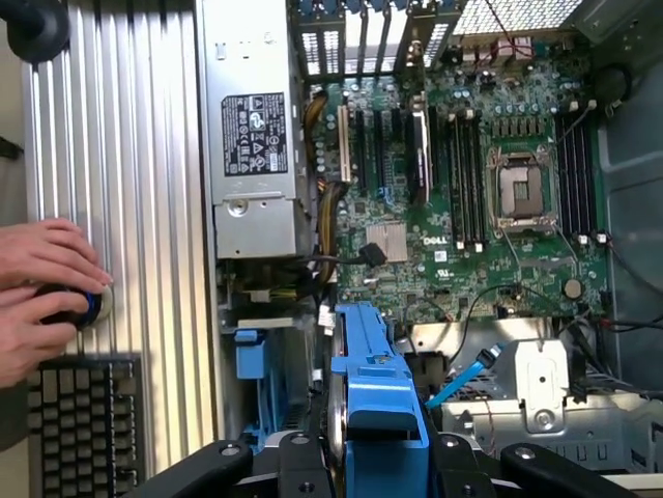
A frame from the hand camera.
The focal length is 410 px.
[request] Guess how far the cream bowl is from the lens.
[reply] I can't find the cream bowl in this picture.
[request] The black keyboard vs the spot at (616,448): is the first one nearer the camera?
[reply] No
